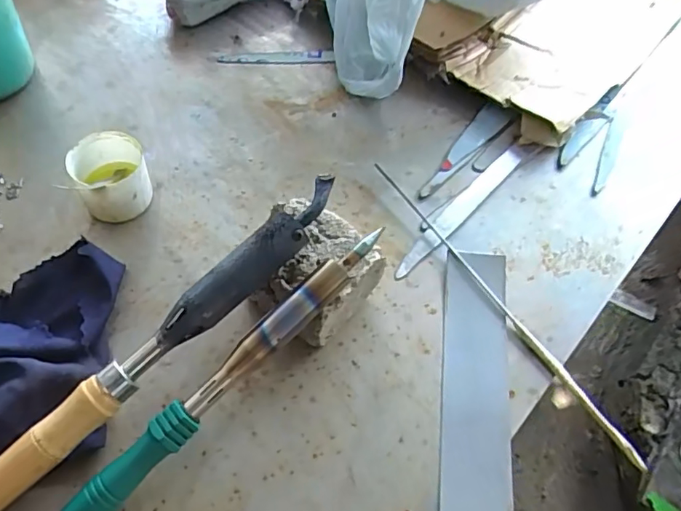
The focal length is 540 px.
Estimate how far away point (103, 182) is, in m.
0.465
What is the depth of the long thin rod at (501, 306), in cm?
46.2
